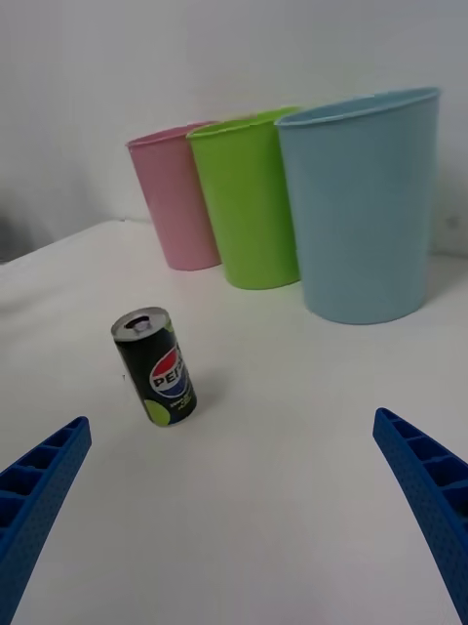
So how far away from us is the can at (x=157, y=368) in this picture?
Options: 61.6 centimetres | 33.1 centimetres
33.1 centimetres
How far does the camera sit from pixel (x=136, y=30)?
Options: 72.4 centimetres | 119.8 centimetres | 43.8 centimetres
72.4 centimetres
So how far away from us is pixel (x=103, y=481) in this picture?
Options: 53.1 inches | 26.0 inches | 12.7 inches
12.7 inches
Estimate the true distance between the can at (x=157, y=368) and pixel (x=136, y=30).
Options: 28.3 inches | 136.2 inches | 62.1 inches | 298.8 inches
28.3 inches
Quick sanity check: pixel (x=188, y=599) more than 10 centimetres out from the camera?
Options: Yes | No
Yes
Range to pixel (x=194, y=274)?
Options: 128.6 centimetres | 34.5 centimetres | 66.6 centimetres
66.6 centimetres
